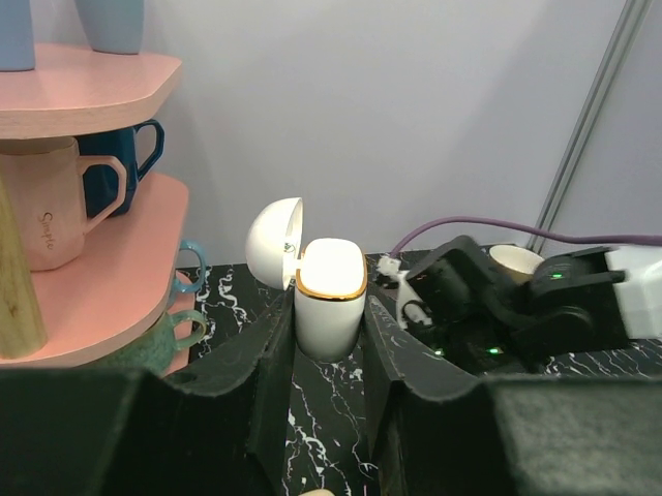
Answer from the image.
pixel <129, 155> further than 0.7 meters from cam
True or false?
False

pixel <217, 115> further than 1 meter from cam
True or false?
False

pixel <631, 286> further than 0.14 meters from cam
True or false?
True

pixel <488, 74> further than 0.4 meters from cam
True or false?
True

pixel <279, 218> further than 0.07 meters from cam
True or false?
True

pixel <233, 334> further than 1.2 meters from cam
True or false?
False

